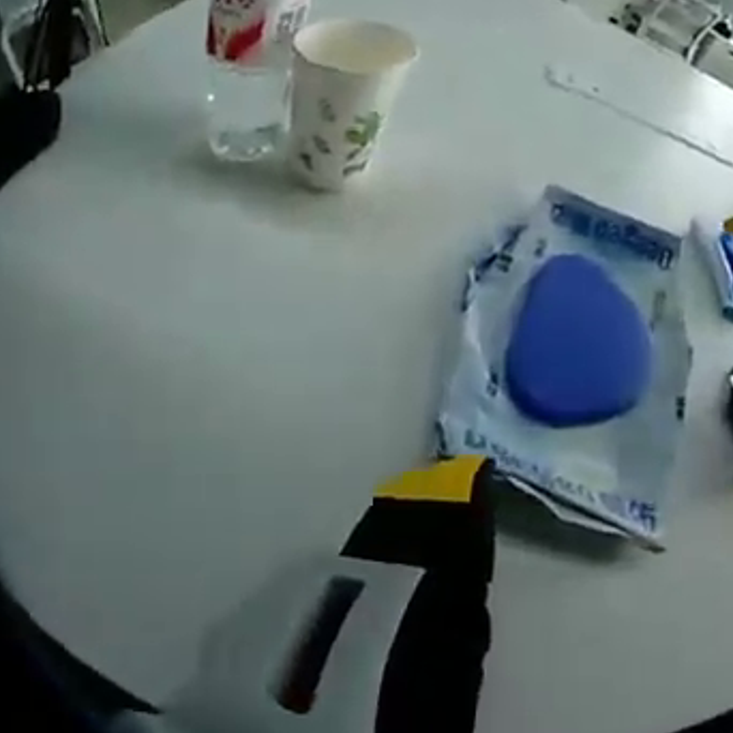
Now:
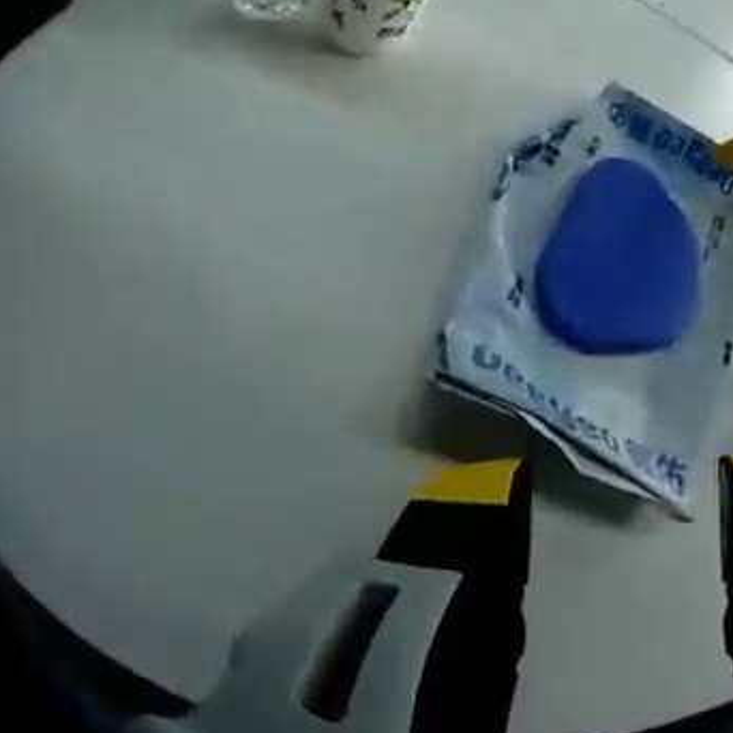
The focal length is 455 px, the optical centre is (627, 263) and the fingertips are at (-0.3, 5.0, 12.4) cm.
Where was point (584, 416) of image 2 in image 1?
[561, 476]
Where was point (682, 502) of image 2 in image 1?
[655, 536]
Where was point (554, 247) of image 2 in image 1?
[518, 342]
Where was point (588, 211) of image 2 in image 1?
[543, 306]
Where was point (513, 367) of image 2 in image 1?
[498, 444]
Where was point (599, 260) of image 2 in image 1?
[557, 348]
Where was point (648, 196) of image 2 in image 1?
[594, 283]
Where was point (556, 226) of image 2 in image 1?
[517, 323]
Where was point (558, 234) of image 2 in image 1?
[520, 331]
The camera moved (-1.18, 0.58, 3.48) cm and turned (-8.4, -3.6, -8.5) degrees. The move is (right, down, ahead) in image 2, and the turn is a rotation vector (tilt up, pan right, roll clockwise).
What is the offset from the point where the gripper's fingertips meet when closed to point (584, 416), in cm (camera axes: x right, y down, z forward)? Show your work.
Same point in image 1: (561, 476)
Lens distortion: too large to triangulate
Depth by eye ≈ 14.2 cm
Right of the camera ≈ -1.4 cm
Down from the camera ≈ 5.0 cm
Offset = (right, down, depth) - fingertips = (-1.4, 5.0, 14.2) - (-0.3, 5.0, 12.4) = (-1.1, 0.0, 1.8) cm
Is that point where the fingertips would close? no
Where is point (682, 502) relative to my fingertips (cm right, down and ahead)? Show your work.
Same point in image 1: (655, 536)
Lens distortion: too large to triangulate
Depth by eye ≈ 14.0 cm
Right of the camera ≈ 1.9 cm
Down from the camera ≈ 8.2 cm
Offset = (right, down, depth) - fingertips = (1.9, 8.2, 14.0) - (-0.3, 5.0, 12.4) = (2.2, 3.2, 1.6) cm
Is that point where the fingertips would close? no
